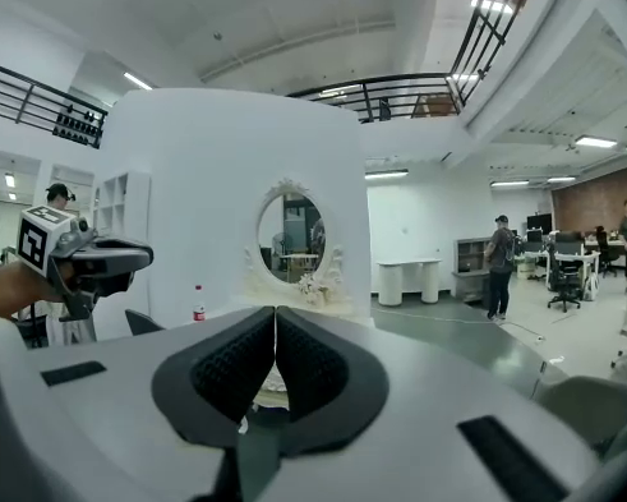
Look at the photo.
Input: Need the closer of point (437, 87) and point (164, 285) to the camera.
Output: point (164, 285)
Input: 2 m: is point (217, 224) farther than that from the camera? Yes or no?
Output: No
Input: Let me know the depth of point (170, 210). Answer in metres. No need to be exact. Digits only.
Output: 1.4
